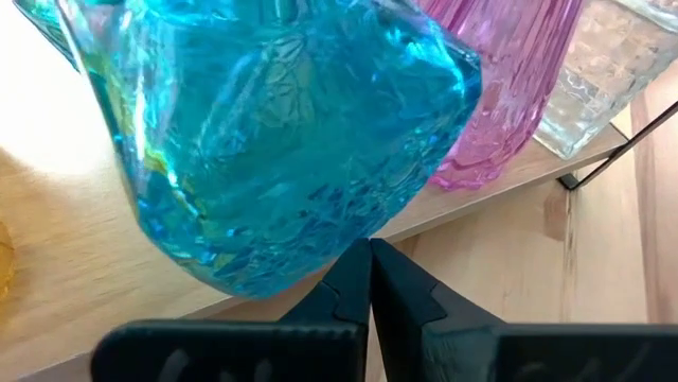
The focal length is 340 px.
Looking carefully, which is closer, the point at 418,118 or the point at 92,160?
the point at 418,118

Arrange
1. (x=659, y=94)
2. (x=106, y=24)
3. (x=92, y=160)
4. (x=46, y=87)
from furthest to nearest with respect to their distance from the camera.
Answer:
(x=659, y=94), (x=46, y=87), (x=92, y=160), (x=106, y=24)

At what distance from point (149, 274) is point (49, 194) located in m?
0.06

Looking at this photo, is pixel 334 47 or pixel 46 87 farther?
pixel 46 87

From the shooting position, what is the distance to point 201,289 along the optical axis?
13.0 cm

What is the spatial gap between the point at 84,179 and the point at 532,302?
0.23m

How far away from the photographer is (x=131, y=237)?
0.14 meters

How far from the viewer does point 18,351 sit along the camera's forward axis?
114 millimetres

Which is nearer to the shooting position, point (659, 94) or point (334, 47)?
point (334, 47)

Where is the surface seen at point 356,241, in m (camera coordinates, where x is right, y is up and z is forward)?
(0.004, -0.014, 0.101)

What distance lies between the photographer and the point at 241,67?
0.07m

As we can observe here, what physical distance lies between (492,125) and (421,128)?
0.07 metres

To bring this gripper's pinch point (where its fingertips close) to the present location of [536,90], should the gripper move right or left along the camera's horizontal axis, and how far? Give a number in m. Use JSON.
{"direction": "right", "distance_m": 0.062}

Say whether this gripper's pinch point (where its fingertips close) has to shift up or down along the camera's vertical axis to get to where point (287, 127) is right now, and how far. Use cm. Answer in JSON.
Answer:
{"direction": "up", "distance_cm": 3.3}

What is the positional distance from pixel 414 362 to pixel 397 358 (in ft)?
0.04

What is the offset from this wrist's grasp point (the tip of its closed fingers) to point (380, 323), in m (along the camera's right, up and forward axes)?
(0.000, -0.013, -0.025)

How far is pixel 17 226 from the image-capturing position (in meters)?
0.14

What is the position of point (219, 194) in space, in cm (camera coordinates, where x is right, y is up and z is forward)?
(-2.6, 0.0, 7.4)

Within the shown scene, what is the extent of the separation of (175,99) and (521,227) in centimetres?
20.1

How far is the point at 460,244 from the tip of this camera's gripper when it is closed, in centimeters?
10.4

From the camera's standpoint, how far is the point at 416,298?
6.7 centimetres

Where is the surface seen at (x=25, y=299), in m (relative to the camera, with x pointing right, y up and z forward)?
(-0.114, -0.038, 0.123)

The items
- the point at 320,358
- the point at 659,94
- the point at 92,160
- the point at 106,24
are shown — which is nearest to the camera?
the point at 320,358

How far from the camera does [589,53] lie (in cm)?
13.9

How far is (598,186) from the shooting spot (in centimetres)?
22.4

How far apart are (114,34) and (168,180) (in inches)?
1.11

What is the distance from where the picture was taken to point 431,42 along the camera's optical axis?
0.07m
